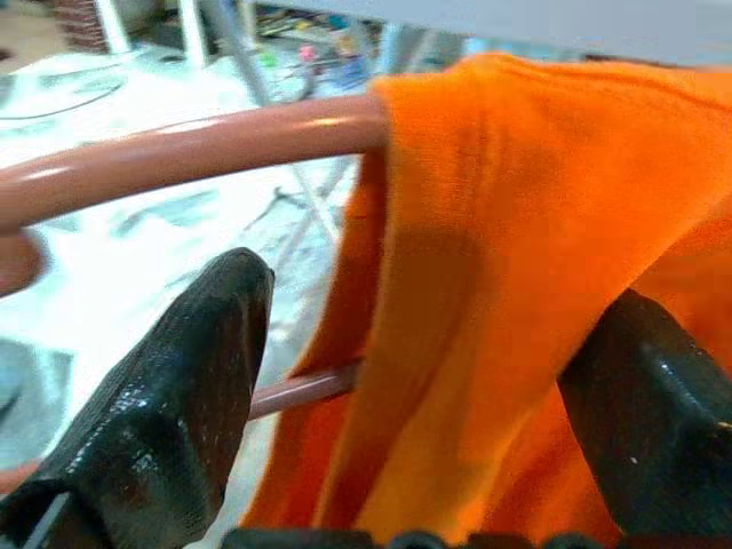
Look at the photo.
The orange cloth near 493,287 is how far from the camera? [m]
Around 0.074 m.

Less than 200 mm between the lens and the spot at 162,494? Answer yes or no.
Yes

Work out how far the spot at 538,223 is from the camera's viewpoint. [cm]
7.0 cm from the camera.

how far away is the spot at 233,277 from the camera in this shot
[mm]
Maybe 84 mm.

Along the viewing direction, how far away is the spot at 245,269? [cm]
Around 8.9 cm.

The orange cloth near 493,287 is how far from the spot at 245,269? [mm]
About 46 mm apart.

